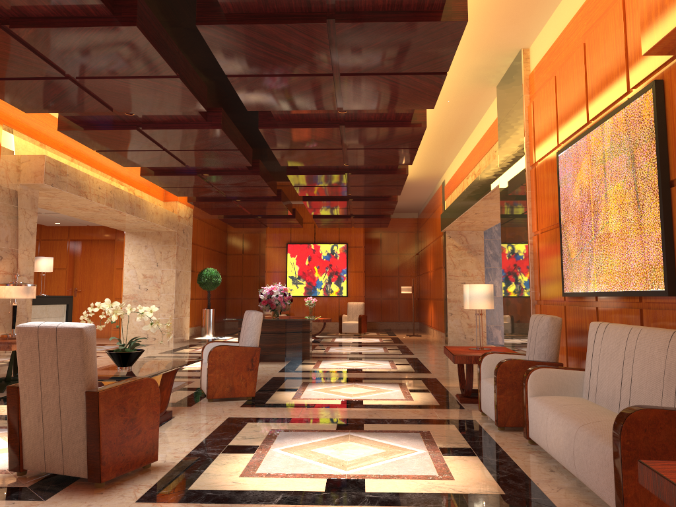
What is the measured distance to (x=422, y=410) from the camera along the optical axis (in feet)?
19.2

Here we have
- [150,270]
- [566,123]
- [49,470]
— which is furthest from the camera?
[150,270]

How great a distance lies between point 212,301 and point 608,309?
1592cm

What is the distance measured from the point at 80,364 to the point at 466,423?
3.35 m

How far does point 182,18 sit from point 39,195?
4.56m

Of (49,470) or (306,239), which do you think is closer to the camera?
(49,470)

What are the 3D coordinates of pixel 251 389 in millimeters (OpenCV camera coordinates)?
(-941, 1744, 6388)

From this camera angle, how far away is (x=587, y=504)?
320 centimetres

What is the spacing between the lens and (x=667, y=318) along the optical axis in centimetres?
391

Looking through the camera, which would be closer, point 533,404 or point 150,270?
point 533,404

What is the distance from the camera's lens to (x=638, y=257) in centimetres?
420

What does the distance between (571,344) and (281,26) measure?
3.99 metres

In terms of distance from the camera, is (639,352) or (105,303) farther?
(105,303)

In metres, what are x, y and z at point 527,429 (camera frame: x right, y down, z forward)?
(1.44, 1.52, 4.47)

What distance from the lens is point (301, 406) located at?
6009 millimetres

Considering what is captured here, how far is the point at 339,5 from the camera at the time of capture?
456 centimetres

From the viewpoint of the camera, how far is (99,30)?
4.78 m

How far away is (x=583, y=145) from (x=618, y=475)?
10.4 feet

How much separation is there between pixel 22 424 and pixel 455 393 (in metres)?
4.74

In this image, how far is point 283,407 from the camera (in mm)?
5976

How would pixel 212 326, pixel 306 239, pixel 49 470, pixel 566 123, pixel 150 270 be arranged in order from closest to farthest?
pixel 49 470 < pixel 566 123 < pixel 150 270 < pixel 212 326 < pixel 306 239

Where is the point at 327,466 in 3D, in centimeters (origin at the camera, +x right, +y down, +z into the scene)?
(-7, 158, 390)

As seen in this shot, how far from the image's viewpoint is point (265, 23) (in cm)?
466
